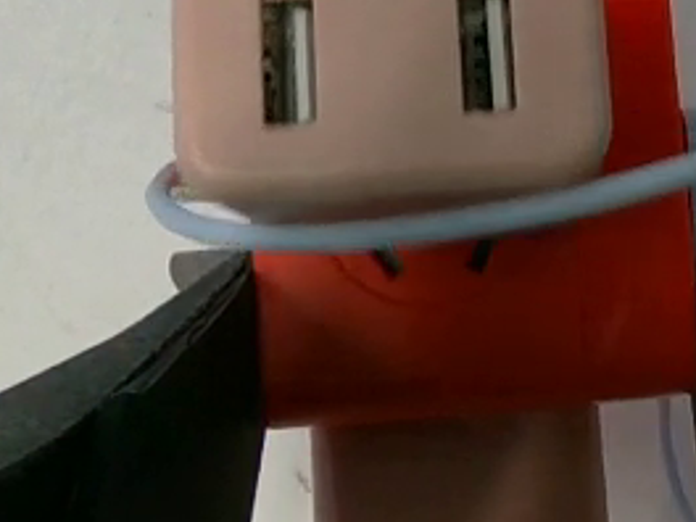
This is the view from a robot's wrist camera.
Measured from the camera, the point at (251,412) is 138 millimeters away.
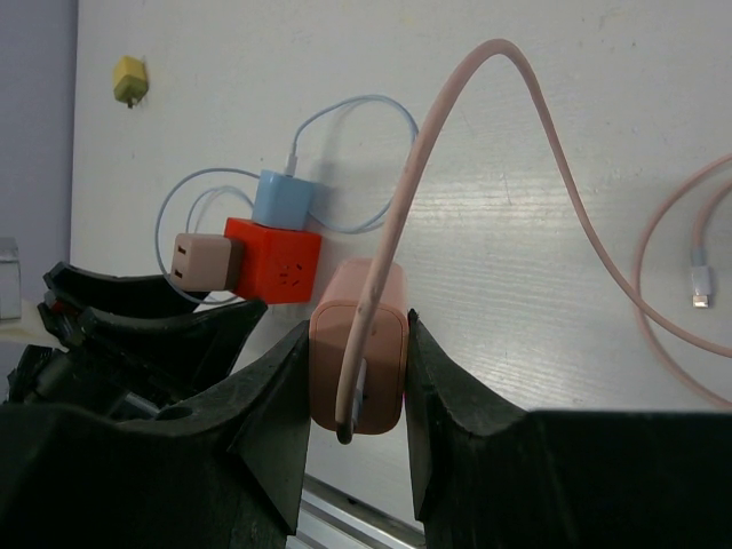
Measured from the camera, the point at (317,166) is 385 millimeters away.
